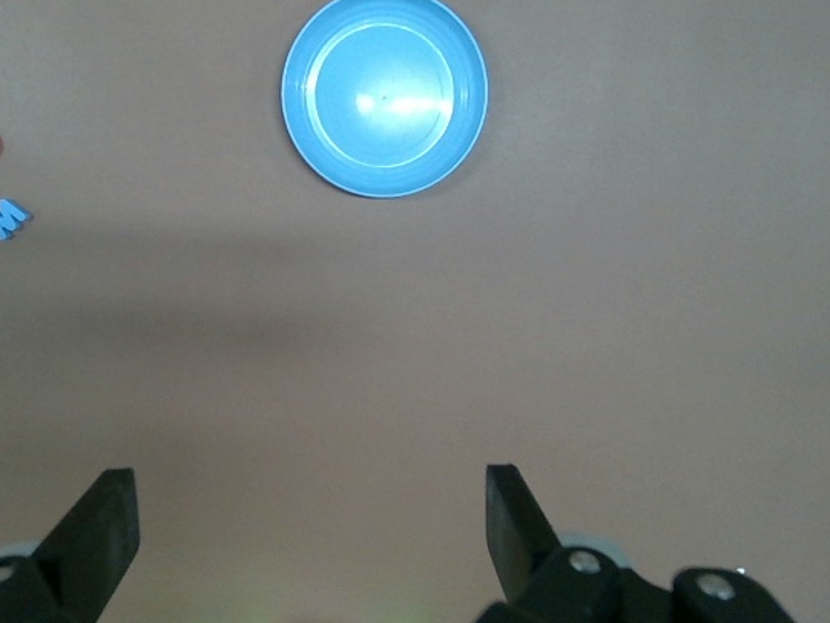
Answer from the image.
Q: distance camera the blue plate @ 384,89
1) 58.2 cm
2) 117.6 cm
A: 1
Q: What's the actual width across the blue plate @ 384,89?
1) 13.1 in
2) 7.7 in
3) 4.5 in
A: 2
